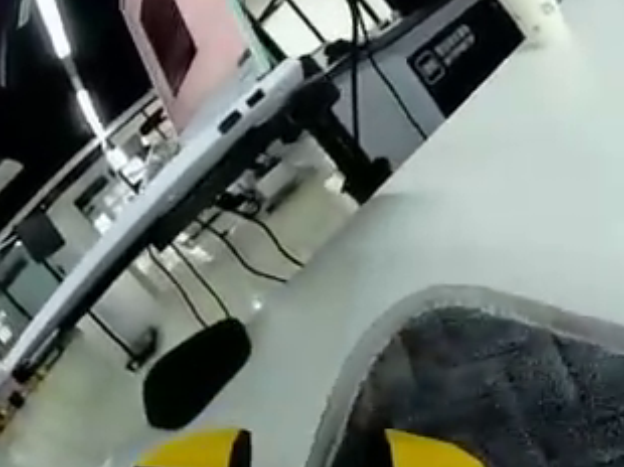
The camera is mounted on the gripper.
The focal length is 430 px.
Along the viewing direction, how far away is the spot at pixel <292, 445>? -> 17.4 cm.
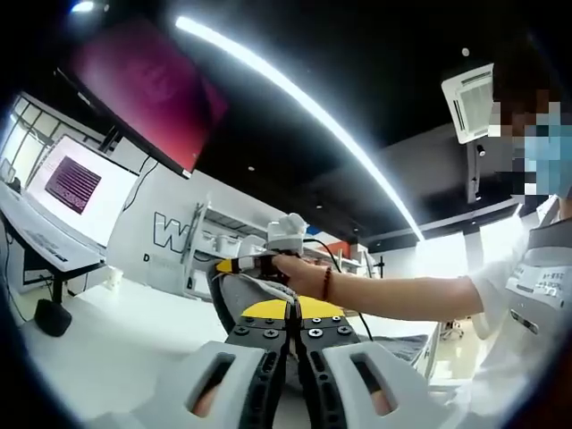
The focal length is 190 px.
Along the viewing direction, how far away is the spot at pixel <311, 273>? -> 29.9 cm.
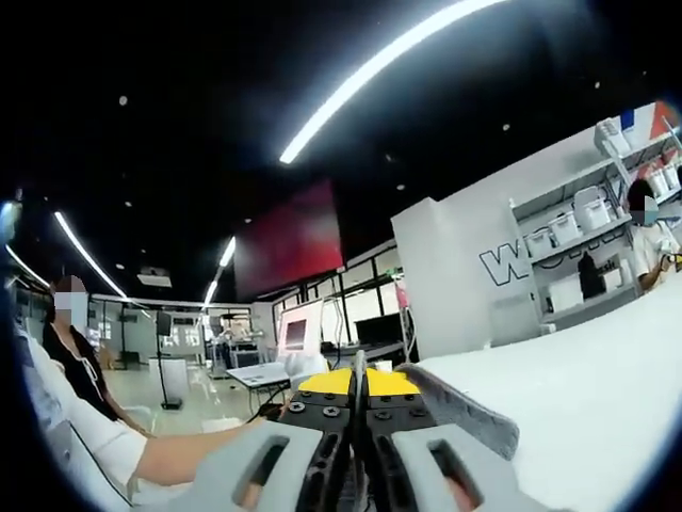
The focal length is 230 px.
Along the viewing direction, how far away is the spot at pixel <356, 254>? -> 466.7 cm.
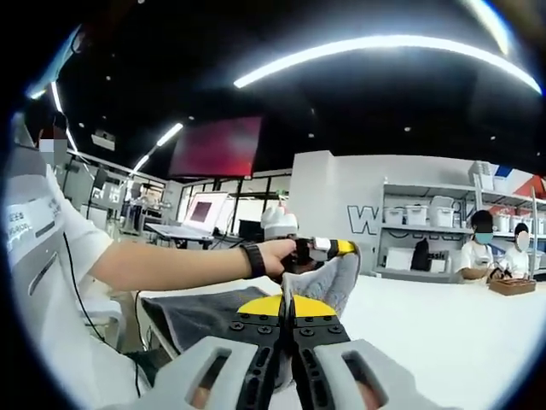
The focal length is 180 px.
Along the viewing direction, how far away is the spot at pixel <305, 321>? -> 7.8 cm.
